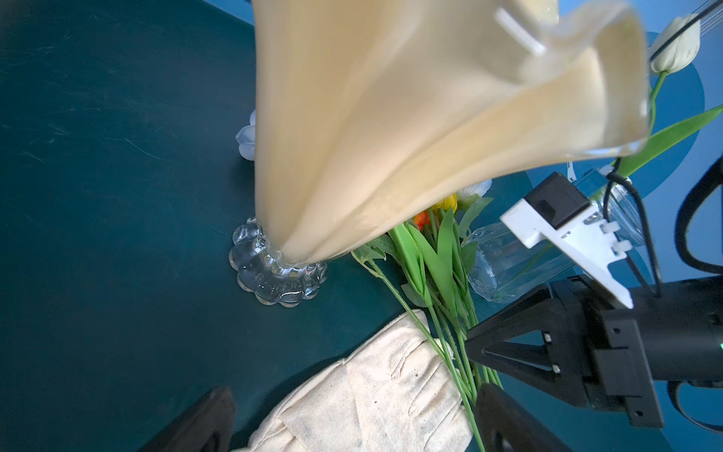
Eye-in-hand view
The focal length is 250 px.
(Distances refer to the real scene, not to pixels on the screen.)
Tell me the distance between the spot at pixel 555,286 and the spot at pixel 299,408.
~21cm
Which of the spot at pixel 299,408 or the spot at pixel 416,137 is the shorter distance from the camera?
the spot at pixel 416,137
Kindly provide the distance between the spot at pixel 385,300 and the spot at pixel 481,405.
~20cm
